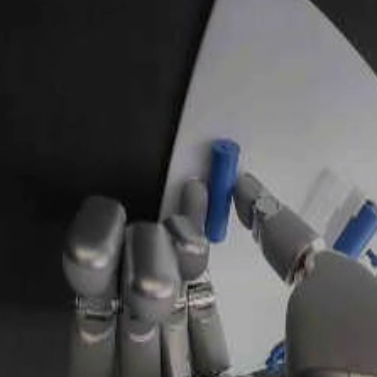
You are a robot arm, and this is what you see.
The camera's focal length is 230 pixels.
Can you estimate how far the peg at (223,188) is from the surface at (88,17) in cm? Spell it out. nine centimetres
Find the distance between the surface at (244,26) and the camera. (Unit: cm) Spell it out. nine centimetres
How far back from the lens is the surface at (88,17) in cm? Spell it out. nine centimetres
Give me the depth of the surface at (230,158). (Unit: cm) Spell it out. eleven centimetres
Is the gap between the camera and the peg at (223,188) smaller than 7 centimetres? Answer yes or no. no
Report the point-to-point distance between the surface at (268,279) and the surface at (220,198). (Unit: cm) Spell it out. eleven centimetres
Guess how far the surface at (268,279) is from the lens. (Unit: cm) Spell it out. nineteen centimetres
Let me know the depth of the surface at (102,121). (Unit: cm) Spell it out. eleven centimetres
